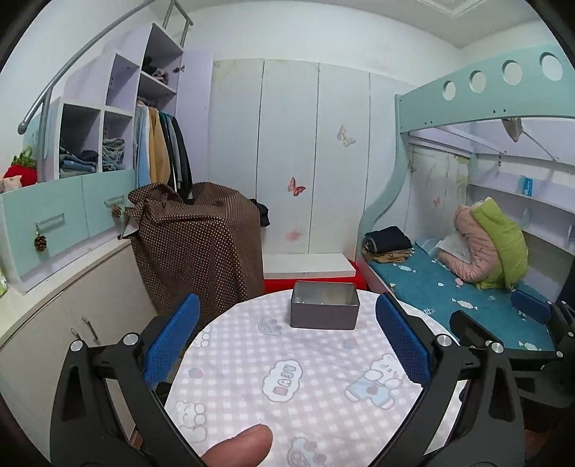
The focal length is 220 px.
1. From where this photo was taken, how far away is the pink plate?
pink plate not visible
2. I'd like to know how much farther point column 378, row 185 is than the teal mattress at column 449, row 287 from where the camera is.
approx. 0.5 meters
3. At which pixel can you see a grey metal box, and how far away, in meters?
column 324, row 305, 0.4 meters
